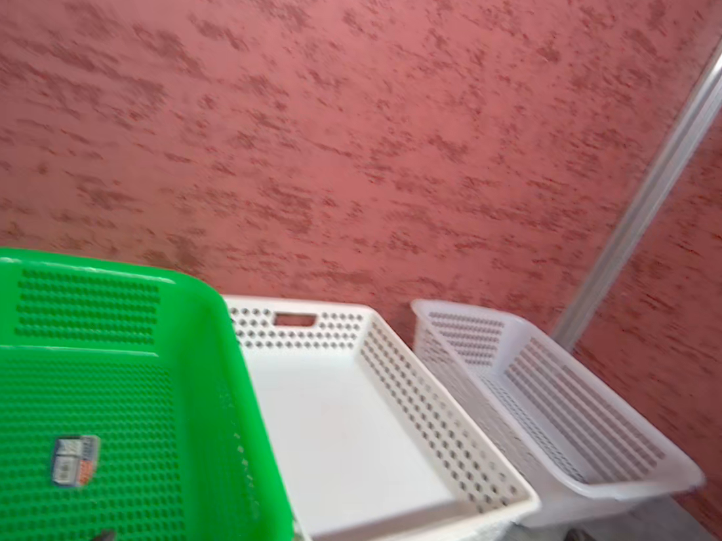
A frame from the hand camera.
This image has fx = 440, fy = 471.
Prompt: Camera-wise, point column 227, row 169 or point column 202, row 505, which is closer?
Response: Point column 202, row 505, it seems.

Prompt: Tell me the distance from the viewpoint to point column 313, row 412. Measure in meters.
Response: Depth: 0.531 meters.

Prompt: Please tell me the depth of point column 359, row 238 as seen from the camera. Measure in meters.
Response: 0.607 meters.

Prompt: From point column 202, row 505, how far is point column 359, row 238 (meters)?
Response: That's roughly 0.363 meters.

Prompt: How far into the scene is point column 251, row 481, counting from the camera (meters)?
Response: 0.310 meters.

Prompt: distance point column 313, row 412 and point column 227, row 169
Measure in meters.
Response: Close to 0.285 meters.

Prompt: what is the distance from camera to point column 356, row 293 minus the distance to point column 225, row 469
Measure in meters.
Response: Roughly 0.307 meters farther from the camera.

